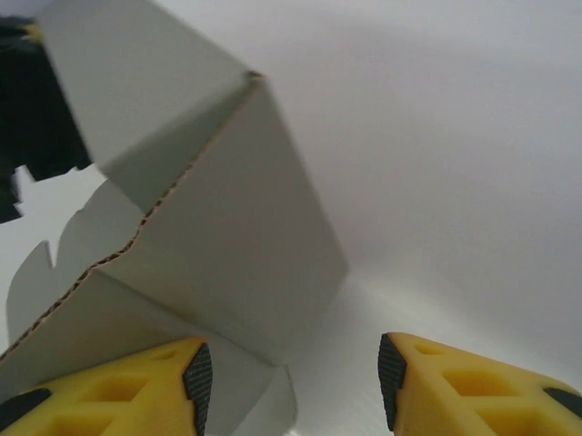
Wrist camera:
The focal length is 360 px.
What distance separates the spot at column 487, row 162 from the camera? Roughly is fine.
7 in

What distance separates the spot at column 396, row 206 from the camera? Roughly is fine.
8 in

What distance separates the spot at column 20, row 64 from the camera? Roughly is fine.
6 in

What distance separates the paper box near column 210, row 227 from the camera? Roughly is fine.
3 in

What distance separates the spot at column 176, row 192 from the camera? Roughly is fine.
3 in

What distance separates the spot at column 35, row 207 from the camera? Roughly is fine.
15 in

